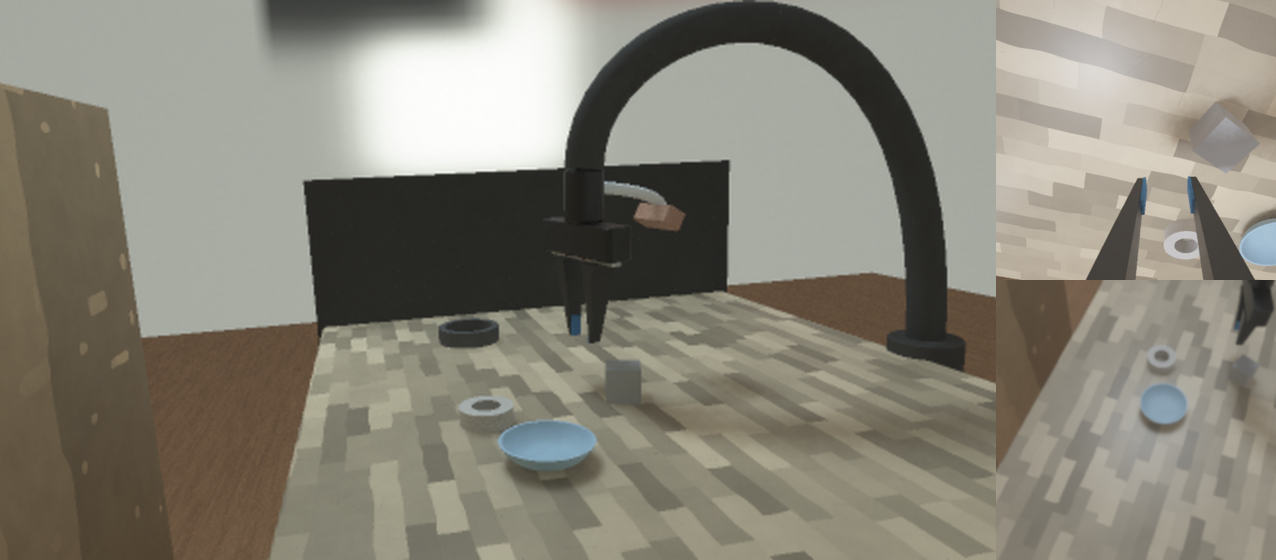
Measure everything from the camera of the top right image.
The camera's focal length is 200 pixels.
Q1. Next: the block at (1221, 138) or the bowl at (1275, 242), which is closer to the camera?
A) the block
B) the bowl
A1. A

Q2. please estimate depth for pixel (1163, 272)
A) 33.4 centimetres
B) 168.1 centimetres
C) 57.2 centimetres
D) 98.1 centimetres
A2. A

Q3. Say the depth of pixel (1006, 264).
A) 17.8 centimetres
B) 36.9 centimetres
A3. B

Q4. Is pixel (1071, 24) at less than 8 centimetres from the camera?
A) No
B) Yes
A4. A

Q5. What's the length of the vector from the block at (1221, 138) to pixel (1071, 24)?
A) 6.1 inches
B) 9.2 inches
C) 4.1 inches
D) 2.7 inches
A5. A

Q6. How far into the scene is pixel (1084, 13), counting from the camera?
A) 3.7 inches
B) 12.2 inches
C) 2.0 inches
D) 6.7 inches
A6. D

